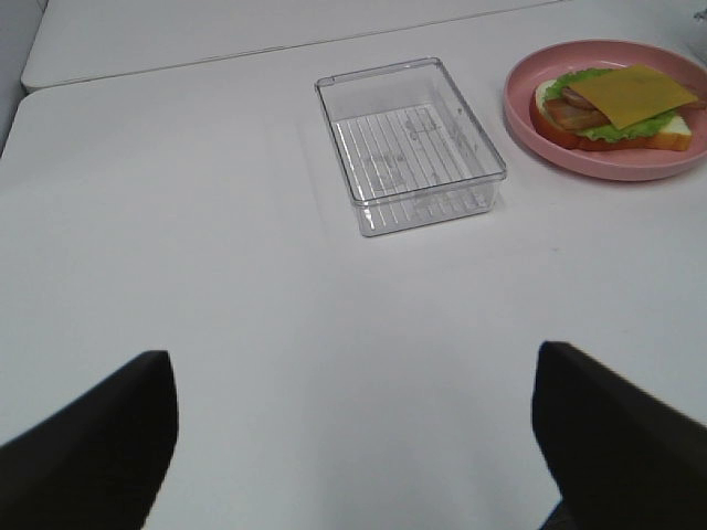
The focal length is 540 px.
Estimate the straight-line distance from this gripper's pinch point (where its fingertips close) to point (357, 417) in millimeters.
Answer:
264

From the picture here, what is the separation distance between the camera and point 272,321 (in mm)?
425

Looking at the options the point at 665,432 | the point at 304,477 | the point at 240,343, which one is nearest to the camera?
the point at 665,432

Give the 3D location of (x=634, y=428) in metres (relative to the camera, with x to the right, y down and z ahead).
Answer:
(0.043, 0.029, 0.083)

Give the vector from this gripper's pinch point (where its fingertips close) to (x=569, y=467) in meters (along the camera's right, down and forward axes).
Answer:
(0.042, 0.012, -0.015)

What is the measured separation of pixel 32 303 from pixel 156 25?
0.46 meters

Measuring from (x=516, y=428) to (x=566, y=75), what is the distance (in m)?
0.38

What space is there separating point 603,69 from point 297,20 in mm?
395

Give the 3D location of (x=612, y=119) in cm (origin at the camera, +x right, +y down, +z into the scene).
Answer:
(23.9, -11.1, 50.4)

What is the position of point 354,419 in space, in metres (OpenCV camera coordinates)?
(0.002, 0.120, 0.370)

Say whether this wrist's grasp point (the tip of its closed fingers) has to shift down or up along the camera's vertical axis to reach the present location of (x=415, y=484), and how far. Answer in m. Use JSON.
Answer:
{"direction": "down", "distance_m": 0.119}

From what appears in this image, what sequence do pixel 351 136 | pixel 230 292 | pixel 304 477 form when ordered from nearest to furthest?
pixel 304 477 < pixel 230 292 < pixel 351 136

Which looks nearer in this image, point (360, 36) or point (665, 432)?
point (665, 432)

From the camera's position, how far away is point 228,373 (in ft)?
1.31

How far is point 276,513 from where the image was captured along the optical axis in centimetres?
33.3

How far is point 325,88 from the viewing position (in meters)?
0.56

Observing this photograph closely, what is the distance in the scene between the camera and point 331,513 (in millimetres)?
331

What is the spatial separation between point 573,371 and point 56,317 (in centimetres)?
43.9

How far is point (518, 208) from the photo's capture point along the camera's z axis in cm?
49.1

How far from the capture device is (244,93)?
63.7 cm

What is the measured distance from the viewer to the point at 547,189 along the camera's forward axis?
1.651 feet

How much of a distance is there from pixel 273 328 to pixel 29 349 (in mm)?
187

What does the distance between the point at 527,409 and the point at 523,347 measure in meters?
0.05

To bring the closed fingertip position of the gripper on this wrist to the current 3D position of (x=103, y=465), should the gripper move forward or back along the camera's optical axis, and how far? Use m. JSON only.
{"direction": "back", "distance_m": 0.033}

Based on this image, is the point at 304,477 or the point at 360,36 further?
the point at 360,36

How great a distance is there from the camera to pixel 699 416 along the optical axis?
0.36 meters

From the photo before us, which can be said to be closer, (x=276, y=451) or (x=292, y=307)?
(x=276, y=451)
